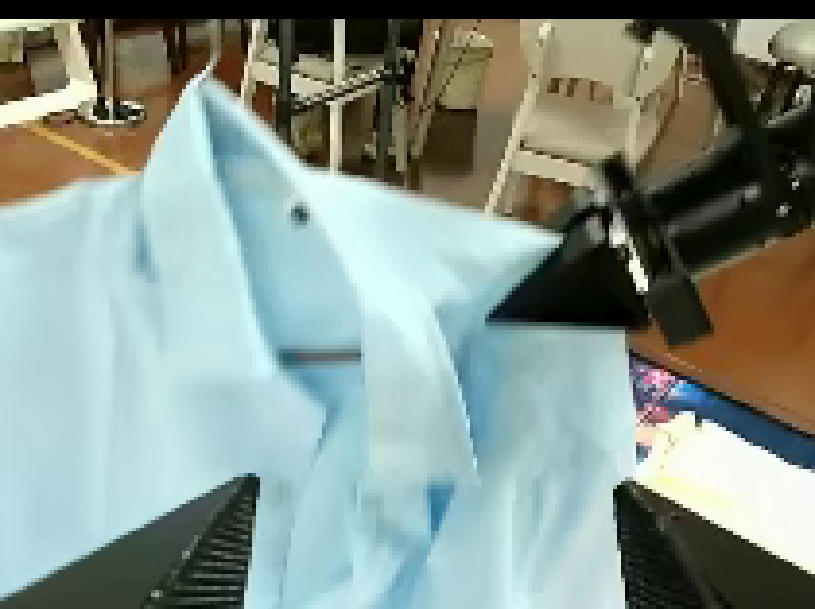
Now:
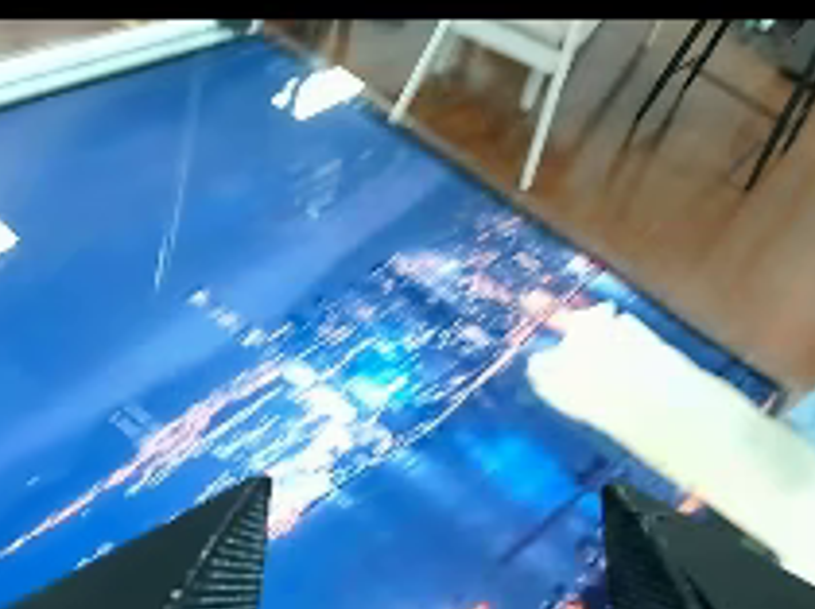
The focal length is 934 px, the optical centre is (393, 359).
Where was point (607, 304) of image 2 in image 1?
[687, 413]
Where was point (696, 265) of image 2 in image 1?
[796, 356]
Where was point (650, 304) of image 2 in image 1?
[732, 407]
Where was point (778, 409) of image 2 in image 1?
out of view
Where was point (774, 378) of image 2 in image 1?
out of view
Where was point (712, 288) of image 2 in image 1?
out of view
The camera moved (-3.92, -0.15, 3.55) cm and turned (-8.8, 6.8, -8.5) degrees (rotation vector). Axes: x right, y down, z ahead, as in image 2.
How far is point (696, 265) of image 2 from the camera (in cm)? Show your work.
In image 1: (796, 356)
Lens distortion: small
Corrected for the turn = (796, 356) rotated by (8.8, -6.8, 8.5) degrees = (680, 265)
Parallax in x = 680 - 696 = -16 px
Pixels from centre = 680 - 393 = 287 px
Depth = (focal length * move right - pixels from centre * move ahead) / parallax = (934 * (-3.92) - 287 * 3.55) / (-16) = (-3661.28 - 1018.85) / (-16) = -4680.13 / (-16) = 292.5 cm
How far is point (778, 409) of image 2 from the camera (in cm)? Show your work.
In image 1: out of view, so can't triangulate
Estimated depth ≈ 111.3 cm
